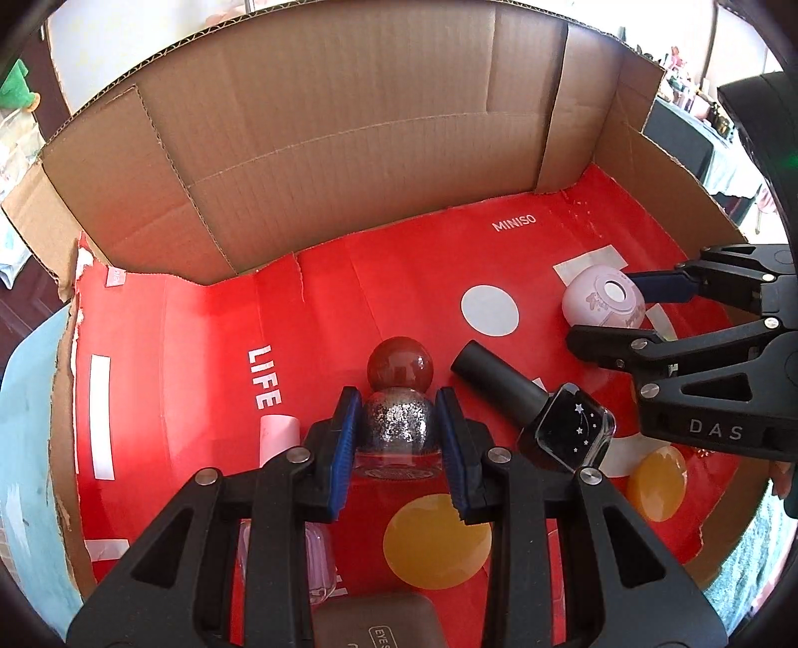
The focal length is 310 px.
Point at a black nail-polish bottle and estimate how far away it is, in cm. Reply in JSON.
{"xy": [529, 409], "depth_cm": 10.8}
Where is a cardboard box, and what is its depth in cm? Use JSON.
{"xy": [349, 150], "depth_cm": 13.5}
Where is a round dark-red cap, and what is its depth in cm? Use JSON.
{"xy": [399, 367], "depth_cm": 11.4}
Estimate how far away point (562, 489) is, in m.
0.063
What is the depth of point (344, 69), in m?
0.098
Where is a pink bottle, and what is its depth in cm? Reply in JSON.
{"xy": [280, 434], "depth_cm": 10.8}
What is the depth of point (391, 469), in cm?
9.4
